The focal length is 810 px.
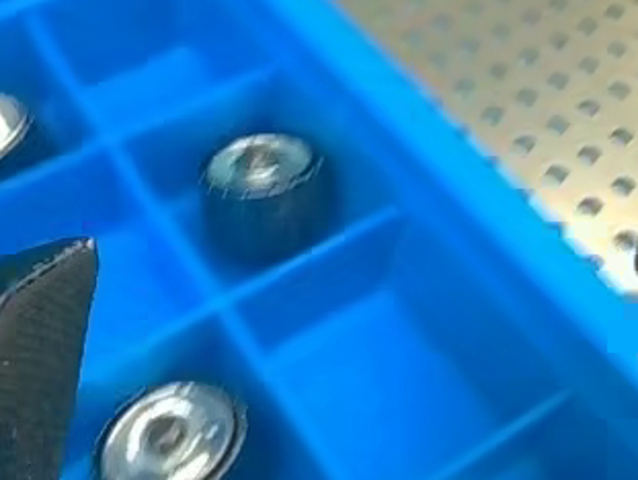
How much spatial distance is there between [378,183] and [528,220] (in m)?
0.04

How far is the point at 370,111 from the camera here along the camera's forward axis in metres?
0.19

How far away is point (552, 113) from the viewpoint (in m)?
0.29

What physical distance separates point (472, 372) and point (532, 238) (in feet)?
0.15

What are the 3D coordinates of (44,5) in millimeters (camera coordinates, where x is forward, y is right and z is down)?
(219, -78, -66)

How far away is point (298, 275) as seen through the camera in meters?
0.19

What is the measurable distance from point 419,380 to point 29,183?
4.30 inches

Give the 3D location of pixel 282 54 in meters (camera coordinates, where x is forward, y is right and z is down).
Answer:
(0.216, -0.010, -0.051)

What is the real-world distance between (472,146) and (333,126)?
41 mm

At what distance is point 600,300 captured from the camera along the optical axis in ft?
0.53

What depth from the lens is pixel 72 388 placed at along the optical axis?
0.302 ft

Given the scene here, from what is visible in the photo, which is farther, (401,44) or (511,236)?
(401,44)

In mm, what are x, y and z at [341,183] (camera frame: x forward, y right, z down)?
(218, 6, -15)

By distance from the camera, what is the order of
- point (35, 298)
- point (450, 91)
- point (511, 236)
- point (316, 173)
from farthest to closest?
point (450, 91)
point (316, 173)
point (511, 236)
point (35, 298)

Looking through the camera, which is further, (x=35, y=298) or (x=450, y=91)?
(x=450, y=91)

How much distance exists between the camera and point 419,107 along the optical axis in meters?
0.19

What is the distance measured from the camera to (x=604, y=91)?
30.0 centimetres

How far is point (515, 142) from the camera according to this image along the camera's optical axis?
0.28 metres

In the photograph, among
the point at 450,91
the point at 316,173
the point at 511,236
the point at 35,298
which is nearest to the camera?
the point at 35,298

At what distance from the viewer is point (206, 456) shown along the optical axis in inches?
6.68

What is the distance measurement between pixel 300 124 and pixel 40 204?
7.3 cm

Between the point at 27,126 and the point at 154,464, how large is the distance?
101mm

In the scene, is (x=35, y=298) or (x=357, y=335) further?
(x=357, y=335)
